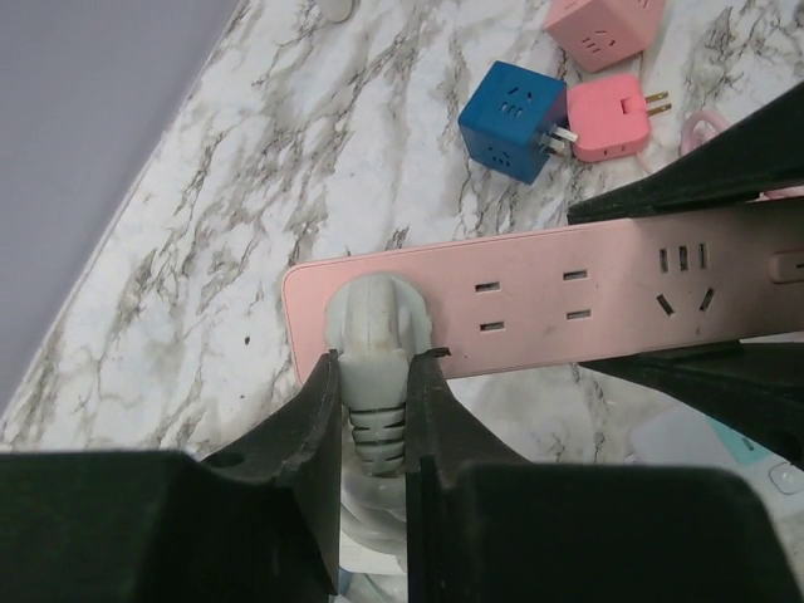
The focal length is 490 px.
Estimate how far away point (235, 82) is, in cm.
54.1
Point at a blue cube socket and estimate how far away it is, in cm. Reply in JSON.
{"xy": [518, 106], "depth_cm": 35.4}
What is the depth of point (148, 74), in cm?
53.0
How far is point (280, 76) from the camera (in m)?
0.522
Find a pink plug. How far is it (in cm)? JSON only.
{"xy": [609, 113], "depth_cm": 37.4}
